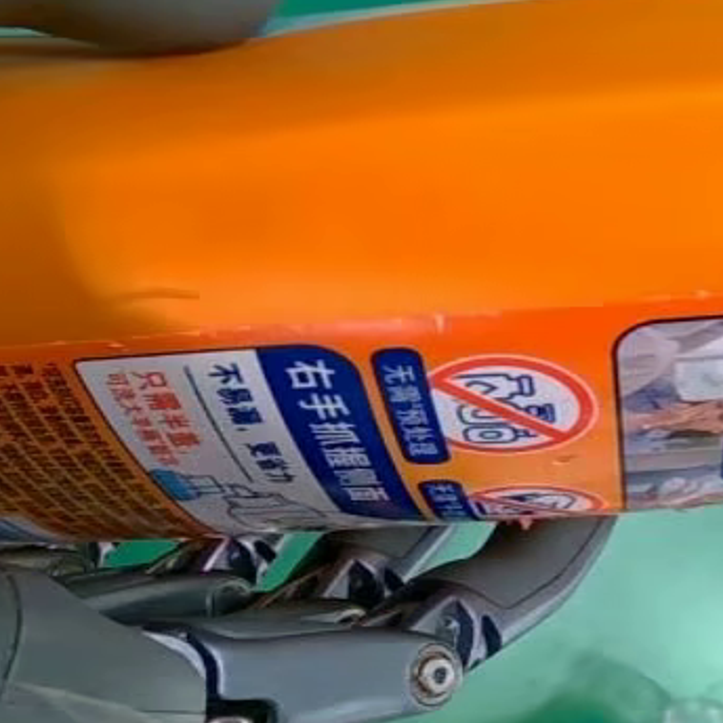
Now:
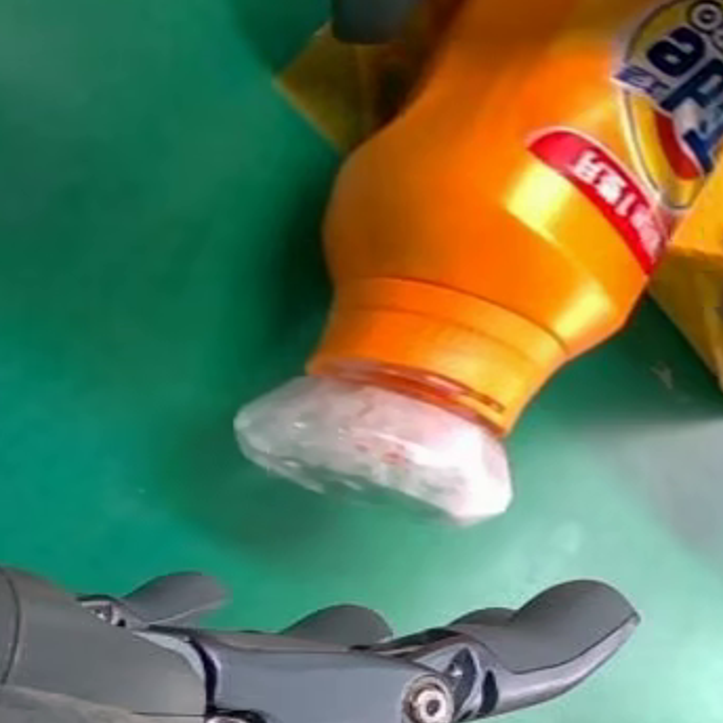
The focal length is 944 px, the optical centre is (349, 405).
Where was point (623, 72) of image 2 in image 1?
moved
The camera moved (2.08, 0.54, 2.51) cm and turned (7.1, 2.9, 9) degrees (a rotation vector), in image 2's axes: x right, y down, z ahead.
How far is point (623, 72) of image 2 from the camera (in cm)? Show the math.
Same point in image 1: it moved, so can't triangulate
Depth ≈ 14.4 cm
